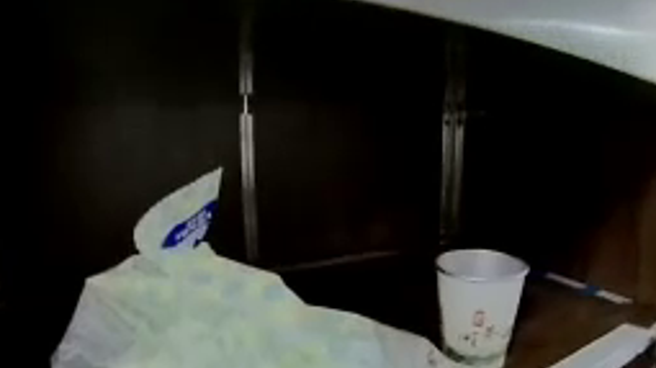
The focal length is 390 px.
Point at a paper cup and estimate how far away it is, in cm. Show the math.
Location: (479, 302)
Endpoints: (441, 312), (515, 312)
Size in pixels = 515 − 441 = 74 px
True size ≈ 5.8 cm
Depth = focal length × true size / size in pixels = 390 × 5.8 / 74 = 30.6 cm
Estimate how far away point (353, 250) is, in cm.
59.1
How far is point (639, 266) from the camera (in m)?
0.41
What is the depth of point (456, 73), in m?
0.61
